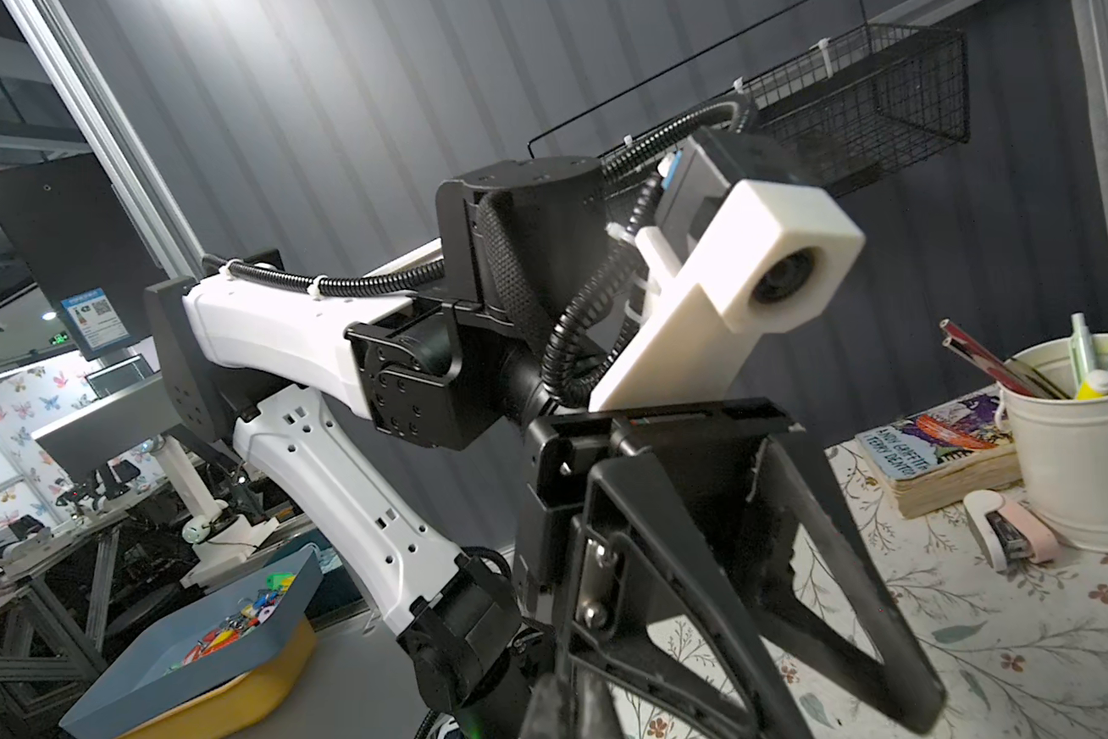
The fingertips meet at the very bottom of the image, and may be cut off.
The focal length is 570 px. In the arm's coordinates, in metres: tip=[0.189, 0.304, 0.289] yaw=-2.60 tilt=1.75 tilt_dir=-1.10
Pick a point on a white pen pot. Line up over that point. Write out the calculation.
White pen pot: pixel (1105, 449)
Where the gripper would land: below the picture
Gap right in the picture ≈ 0.298 m
Gap up in the picture ≈ 0.265 m
Picture right, in the arm's axes = (cos(yaw), sin(yaw)) = (cos(-2.60), sin(-2.60)) = (-0.857, -0.516)
Picture up, in the arm's axes = (-sin(yaw), cos(yaw)) = (0.516, -0.857)
Move = gap right × picture right + gap up × picture up = 0.298 × (-0.857, -0.516) + 0.265 × (0.516, -0.857) = (-0.119, -0.381) m
New position = tip + move = (0.189, 0.304) + (-0.119, -0.381) = (0.070, -0.077) m
Length of the move = √((-0.119)² + (-0.381)²) = 0.399 m
Lined up before moving (within 0.02 m)? 0.399 ≥ 0.02, so no
